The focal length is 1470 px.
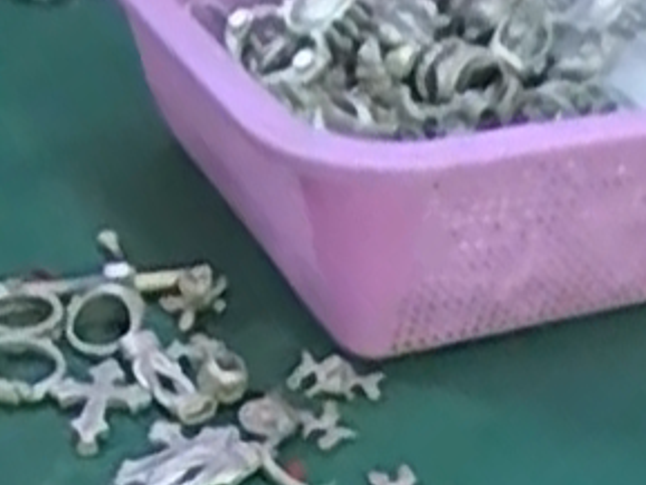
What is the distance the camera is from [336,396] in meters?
0.390

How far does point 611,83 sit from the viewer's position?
492 millimetres

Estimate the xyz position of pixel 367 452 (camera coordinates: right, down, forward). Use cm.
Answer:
(1.1, 5.3, 37.1)

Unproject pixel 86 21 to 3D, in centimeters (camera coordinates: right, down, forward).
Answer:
(-10.5, -9.8, 66.8)

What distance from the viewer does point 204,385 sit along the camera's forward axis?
0.385m

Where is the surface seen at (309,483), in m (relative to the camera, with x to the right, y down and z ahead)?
(-0.003, 0.060, 0.361)

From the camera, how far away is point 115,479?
1.161 feet

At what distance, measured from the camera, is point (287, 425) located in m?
0.375

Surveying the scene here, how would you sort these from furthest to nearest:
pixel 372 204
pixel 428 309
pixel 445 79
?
pixel 445 79 → pixel 428 309 → pixel 372 204

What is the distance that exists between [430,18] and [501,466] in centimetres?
19.5

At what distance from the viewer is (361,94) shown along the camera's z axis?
1.616 feet

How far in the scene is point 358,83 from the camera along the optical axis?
503 millimetres

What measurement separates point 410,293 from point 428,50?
0.459 feet

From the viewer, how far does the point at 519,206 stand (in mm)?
380

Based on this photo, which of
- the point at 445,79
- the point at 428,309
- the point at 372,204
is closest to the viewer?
the point at 372,204

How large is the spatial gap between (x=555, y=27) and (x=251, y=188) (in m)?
0.157

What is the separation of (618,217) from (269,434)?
0.113m

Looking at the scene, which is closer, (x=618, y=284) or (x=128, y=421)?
(x=128, y=421)

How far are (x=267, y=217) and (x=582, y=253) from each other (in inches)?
3.48

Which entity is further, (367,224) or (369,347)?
(369,347)

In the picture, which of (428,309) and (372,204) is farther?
(428,309)

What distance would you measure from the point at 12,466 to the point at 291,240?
96 mm

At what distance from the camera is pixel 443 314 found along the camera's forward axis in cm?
40.0
